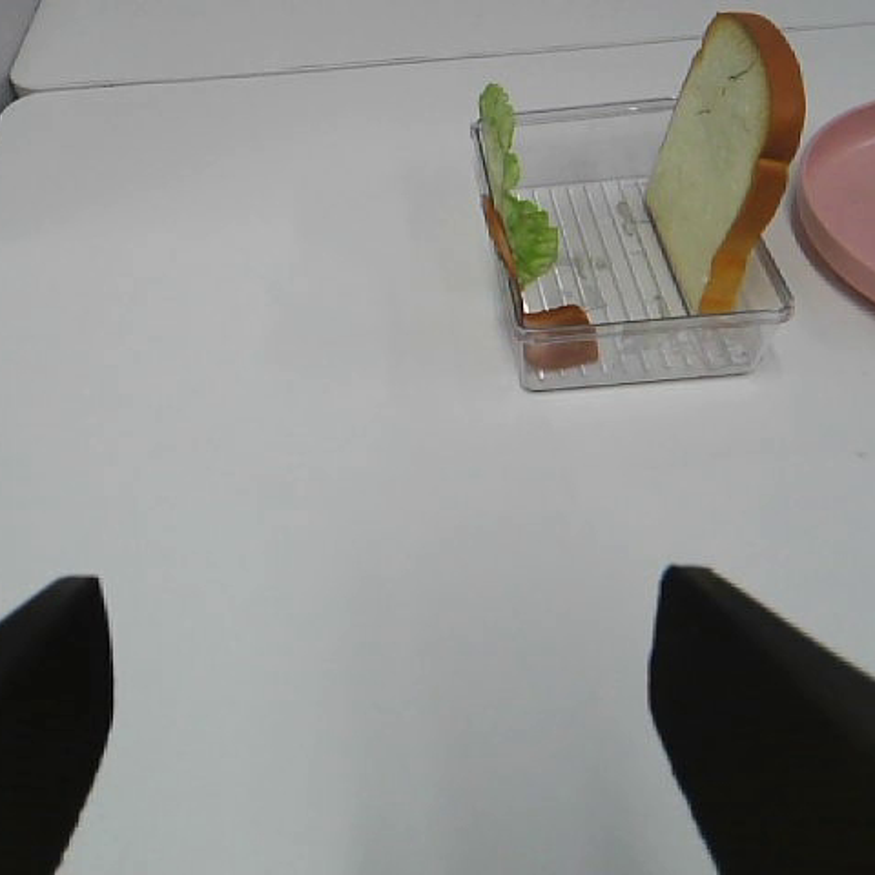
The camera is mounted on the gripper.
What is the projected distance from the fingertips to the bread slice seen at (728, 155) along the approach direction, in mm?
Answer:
356
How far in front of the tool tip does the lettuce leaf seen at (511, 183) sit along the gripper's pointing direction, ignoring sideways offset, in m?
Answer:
0.379
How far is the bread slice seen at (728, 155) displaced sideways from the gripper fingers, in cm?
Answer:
right: 17.8
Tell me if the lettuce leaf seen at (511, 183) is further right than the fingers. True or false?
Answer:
true
